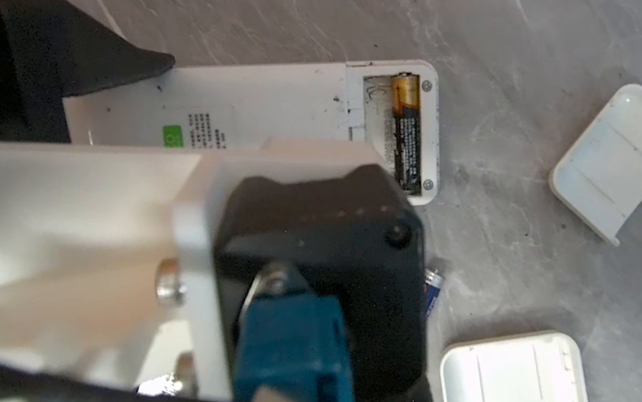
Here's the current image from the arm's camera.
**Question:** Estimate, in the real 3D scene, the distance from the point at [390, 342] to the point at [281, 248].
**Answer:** ~2.3cm.

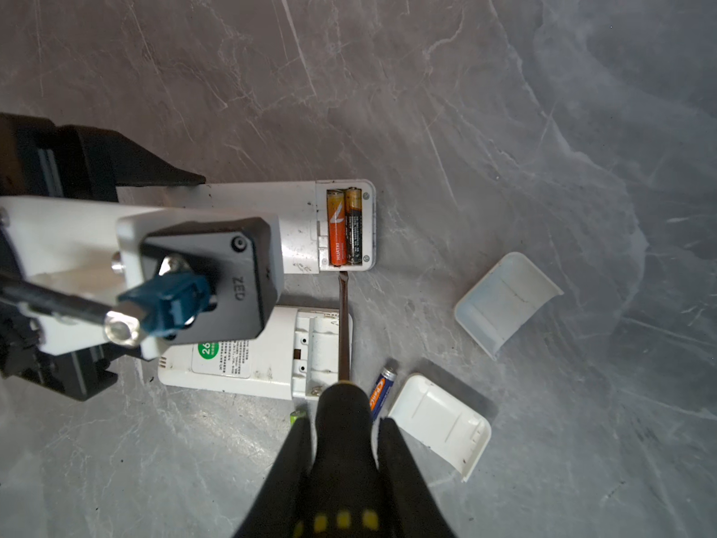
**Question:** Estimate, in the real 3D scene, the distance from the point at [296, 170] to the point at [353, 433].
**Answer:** ~17.7cm.

